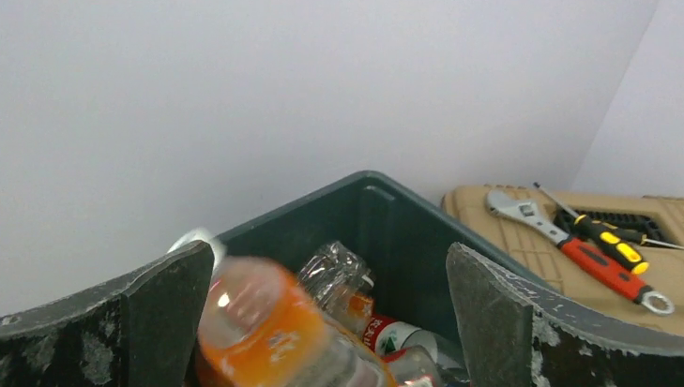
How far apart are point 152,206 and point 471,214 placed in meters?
0.422

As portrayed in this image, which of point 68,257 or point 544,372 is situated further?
point 68,257

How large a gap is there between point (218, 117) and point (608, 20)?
1.928 feet

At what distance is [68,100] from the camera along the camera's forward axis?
356mm

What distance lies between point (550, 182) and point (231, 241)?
26.82 inches

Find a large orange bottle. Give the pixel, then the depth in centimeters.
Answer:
(291, 354), 24.6 centimeters

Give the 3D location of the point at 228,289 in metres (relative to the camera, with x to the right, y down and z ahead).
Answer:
(-0.075, 0.064, 0.268)

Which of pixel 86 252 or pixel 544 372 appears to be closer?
pixel 544 372

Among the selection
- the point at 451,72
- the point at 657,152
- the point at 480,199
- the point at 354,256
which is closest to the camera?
the point at 354,256

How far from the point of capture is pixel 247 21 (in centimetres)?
38.8

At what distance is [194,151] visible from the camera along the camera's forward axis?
43.2 centimetres

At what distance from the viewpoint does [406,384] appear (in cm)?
33.3

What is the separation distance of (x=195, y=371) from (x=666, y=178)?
0.789 metres

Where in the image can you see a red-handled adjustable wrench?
(596,256)

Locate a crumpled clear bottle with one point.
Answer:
[338, 269]

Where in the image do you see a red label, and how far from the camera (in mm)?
(389, 335), 450 mm

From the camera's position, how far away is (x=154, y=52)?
367mm

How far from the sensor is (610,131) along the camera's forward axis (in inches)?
29.65

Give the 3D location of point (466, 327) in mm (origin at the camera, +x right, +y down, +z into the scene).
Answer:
(38, 41, 122)

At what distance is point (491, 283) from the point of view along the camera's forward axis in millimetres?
102

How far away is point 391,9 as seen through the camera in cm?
44.4

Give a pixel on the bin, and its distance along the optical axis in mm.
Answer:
(389,228), 450 mm
